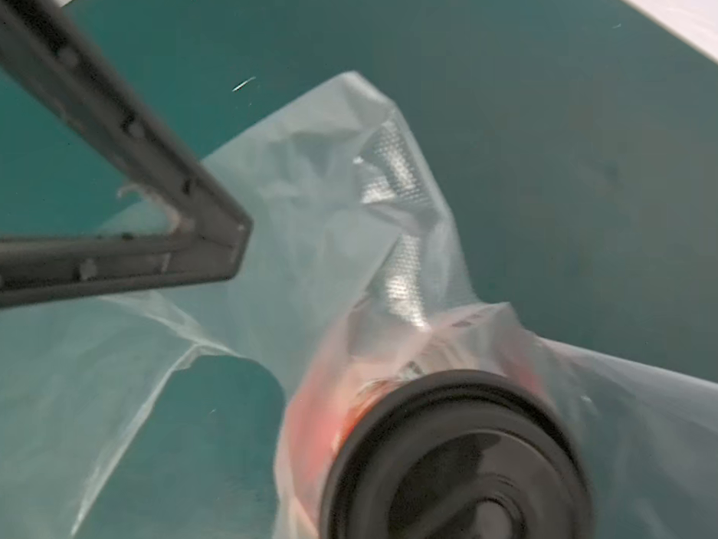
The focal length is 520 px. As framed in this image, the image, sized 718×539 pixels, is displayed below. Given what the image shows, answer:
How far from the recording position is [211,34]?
0.477 m

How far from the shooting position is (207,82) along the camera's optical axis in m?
0.456

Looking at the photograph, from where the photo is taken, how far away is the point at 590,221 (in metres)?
0.389

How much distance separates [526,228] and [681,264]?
0.120 m

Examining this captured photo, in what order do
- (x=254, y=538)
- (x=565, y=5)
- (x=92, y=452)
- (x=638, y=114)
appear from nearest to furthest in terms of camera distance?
(x=254, y=538), (x=92, y=452), (x=638, y=114), (x=565, y=5)

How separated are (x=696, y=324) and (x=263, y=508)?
324mm

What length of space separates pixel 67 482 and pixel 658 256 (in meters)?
0.434

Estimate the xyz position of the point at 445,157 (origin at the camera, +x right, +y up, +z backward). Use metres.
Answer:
(0.072, 0.083, -0.418)

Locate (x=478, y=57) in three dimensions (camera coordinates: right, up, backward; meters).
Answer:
(0.107, 0.171, -0.458)

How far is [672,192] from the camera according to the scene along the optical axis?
39.6cm

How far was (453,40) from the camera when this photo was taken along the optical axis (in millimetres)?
466

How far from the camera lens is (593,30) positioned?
18.28 inches

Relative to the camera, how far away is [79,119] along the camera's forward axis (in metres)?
0.097

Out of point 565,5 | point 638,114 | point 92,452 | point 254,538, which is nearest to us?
point 254,538

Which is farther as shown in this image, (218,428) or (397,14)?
(397,14)

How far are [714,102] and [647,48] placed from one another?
0.074 meters

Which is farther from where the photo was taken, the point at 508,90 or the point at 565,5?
the point at 565,5

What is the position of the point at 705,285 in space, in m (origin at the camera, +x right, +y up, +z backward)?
(0.260, -0.011, -0.363)

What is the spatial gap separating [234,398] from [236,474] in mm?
46

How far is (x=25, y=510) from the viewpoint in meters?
0.328

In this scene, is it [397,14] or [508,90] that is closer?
[508,90]

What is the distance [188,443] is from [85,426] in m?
0.068

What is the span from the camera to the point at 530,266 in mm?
377
